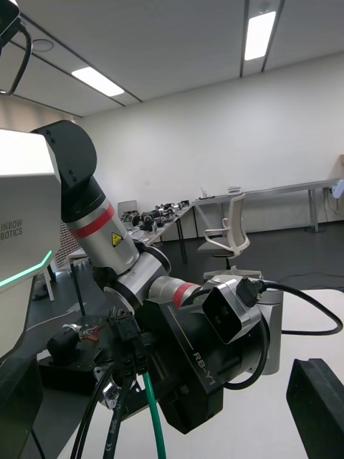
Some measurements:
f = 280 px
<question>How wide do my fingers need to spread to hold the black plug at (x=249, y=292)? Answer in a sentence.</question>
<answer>The black plug at (x=249, y=292) has a width of 2.1 centimeters.</answer>
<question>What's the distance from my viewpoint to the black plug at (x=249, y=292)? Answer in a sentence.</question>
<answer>The depth of the black plug at (x=249, y=292) is 22.5 centimeters.</answer>
